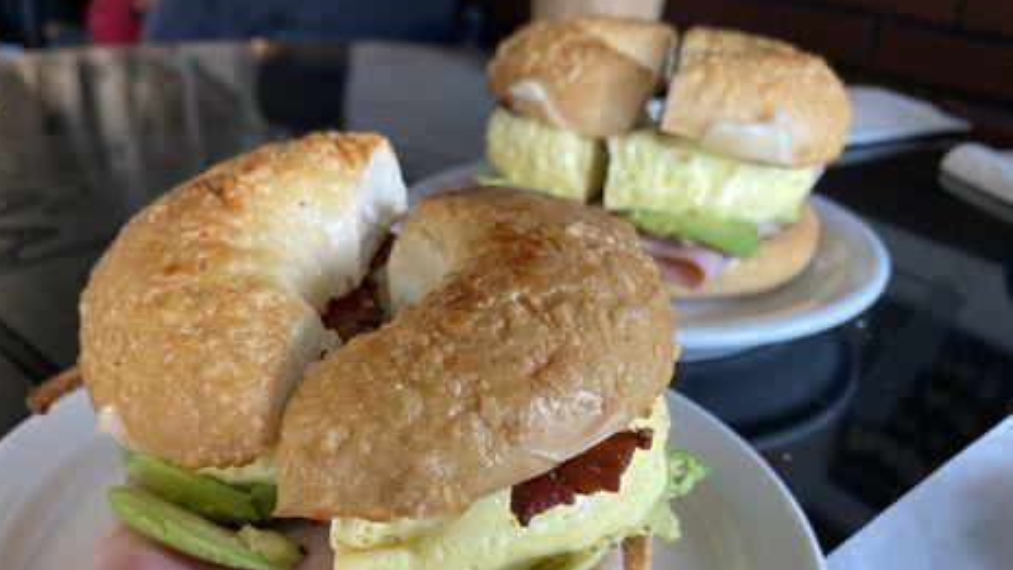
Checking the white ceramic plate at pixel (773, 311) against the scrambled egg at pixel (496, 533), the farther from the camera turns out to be the white ceramic plate.
